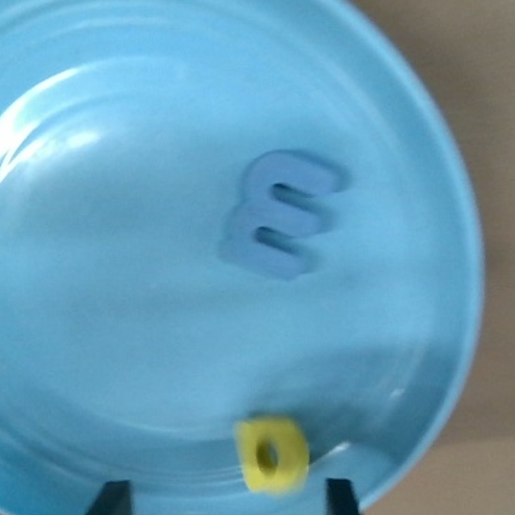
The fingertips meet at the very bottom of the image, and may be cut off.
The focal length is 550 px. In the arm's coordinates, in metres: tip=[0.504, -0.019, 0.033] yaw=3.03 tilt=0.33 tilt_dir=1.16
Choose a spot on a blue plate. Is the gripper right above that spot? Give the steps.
Blue plate: at (43, 126)
Spot straight below the gripper: (235, 476)
Offset right in the image ≈ -0.056 m
Offset up in the image ≈ 0.106 m
Image right, in the arm's axes = (cos(yaw), sin(yaw)) = (cos(3.03), sin(3.03)) = (-0.994, 0.111)
Image up, in the arm's axes = (-sin(yaw), cos(yaw)) = (-0.111, -0.994)
Move = offset right × image right + offset up × image up = -0.056 × (-0.994, 0.111) + 0.106 × (-0.111, -0.994) = (0.044, -0.112) m
Goal = tip + move = (0.504, -0.019) + (0.044, -0.112) = (0.548, -0.131) m
Length of the move = √(0.044² + (-0.112)²) = 0.120 m
Lined up (within 0.02 m)? 0.120 ≥ 0.02, so no
